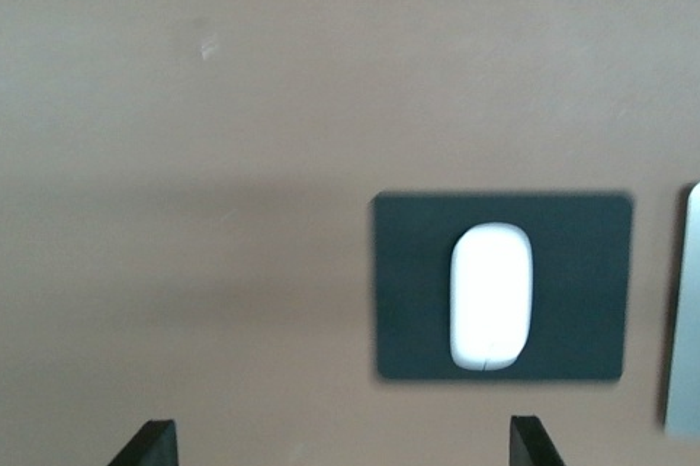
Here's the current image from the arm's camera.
- am I lined up on the white mouse to within 0.05 metres
Answer in JSON.
- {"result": false}
- Find the distance between the white mouse and the camera. Report lengths in meters. Answer in JSON.
- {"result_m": 0.44}
